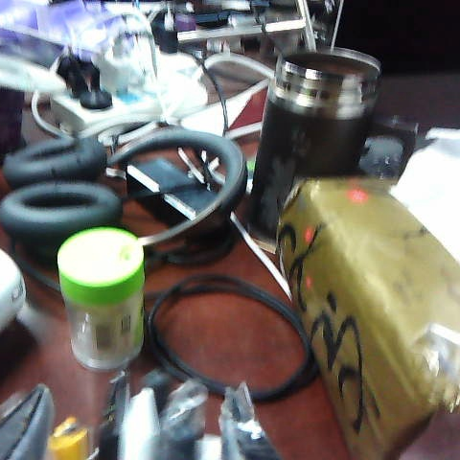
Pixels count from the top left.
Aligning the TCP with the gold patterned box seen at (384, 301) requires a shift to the right.
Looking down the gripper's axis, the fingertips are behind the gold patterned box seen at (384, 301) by eleven centimetres.
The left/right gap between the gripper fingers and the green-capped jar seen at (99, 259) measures four centimetres to the left.
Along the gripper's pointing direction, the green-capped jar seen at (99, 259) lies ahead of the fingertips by fifteen centimetres.
